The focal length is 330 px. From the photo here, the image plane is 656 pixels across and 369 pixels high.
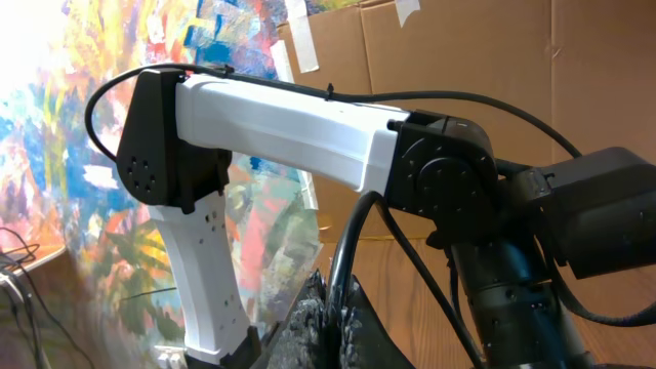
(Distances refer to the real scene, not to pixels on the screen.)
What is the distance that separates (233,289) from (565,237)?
0.311 meters

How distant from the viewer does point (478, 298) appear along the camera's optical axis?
22.1 centimetres

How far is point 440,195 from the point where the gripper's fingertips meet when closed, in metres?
0.135

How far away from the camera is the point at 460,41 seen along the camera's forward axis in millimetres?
726

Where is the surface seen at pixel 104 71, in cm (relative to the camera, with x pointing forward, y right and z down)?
(102.8, -68.9, -34.7)

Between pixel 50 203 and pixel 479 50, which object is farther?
pixel 50 203

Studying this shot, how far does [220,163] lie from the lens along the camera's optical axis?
12.85 inches

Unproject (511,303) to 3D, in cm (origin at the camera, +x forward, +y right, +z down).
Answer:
(20.5, 11.6, 7.5)

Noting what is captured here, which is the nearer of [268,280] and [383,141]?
[383,141]

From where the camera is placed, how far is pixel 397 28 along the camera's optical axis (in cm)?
75.4

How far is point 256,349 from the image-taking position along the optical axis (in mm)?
401

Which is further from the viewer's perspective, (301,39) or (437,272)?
(301,39)

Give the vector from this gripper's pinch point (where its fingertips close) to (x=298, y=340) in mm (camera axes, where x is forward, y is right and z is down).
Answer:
(-30, -5, -4)

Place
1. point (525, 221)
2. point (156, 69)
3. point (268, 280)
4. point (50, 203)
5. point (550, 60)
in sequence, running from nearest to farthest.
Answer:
point (525, 221), point (156, 69), point (550, 60), point (268, 280), point (50, 203)

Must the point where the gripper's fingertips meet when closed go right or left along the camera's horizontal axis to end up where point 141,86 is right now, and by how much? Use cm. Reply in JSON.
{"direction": "left", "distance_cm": 13.8}

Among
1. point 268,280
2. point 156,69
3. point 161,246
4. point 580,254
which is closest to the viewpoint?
point 580,254

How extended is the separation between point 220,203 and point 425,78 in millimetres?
608

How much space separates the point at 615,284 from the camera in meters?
0.599

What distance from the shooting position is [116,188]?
1.178m

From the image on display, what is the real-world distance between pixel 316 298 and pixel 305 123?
0.164m

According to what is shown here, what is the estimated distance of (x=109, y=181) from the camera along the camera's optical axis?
1.178 m

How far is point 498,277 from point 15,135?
65.16 inches

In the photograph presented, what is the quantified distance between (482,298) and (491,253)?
0.100ft

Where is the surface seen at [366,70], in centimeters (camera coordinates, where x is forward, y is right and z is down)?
(80.2, 10.1, -27.1)

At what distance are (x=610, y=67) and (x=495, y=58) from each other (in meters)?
0.214

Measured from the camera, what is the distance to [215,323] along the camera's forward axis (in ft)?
1.152

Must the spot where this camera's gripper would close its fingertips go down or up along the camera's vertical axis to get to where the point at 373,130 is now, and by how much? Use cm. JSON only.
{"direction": "up", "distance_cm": 6.8}
